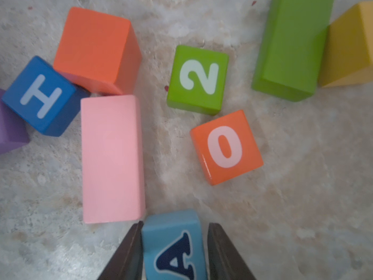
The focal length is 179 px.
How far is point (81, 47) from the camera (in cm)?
8.5
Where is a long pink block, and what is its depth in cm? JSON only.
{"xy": [112, 157], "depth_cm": 9.4}
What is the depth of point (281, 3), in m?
0.101
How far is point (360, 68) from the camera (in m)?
0.086
